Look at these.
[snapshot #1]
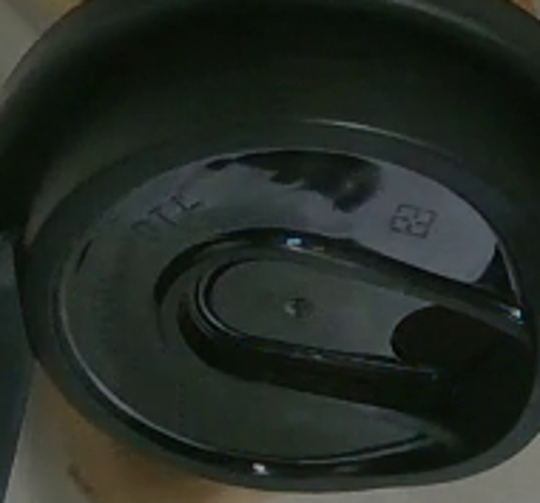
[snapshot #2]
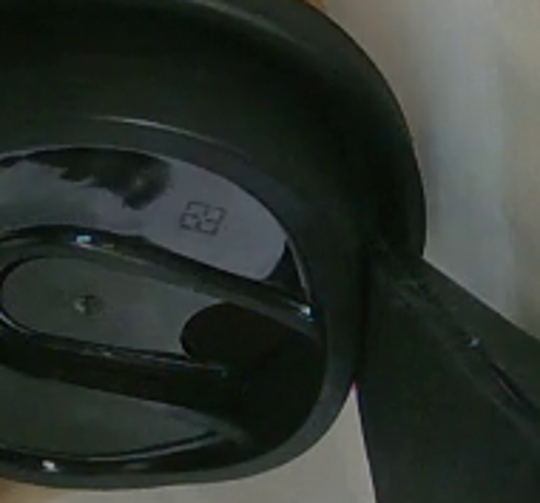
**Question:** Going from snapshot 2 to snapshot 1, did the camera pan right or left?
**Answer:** left

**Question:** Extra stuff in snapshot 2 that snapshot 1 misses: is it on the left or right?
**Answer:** right

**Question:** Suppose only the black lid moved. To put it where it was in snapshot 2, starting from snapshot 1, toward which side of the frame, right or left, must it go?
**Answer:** left

